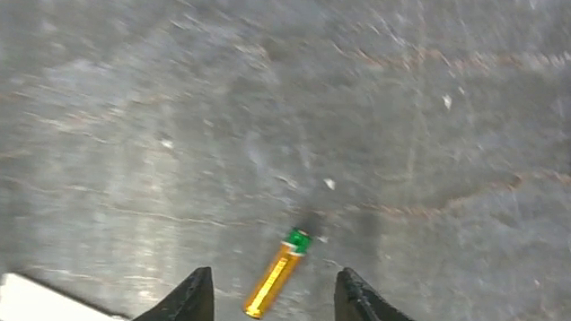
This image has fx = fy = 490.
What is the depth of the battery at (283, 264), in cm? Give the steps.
Real size: about 4.4 cm
Edges: (250, 317), (304, 231)
Apparent size = sqrt((304 - 250)^2 + (317 - 231)^2) = 102 px
Depth = focal length * real size / apparent size = 490 * 4.4 / 102 = 21.1 cm
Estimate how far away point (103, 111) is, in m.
0.21
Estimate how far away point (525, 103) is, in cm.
19.4
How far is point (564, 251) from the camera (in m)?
0.20
